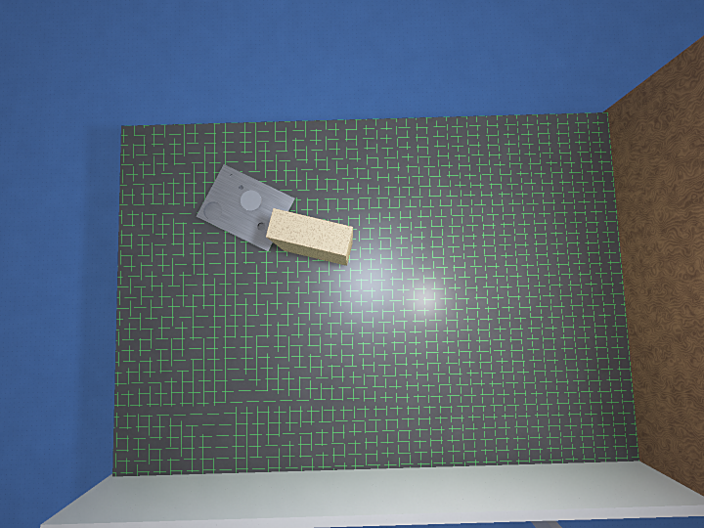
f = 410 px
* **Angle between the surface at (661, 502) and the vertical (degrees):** 2
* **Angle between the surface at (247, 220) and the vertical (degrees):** 90
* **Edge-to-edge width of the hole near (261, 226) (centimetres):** 2.1
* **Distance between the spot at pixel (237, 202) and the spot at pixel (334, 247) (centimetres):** 36.5
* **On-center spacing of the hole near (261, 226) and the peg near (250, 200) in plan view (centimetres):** 7.1
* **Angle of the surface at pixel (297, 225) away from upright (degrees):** 90
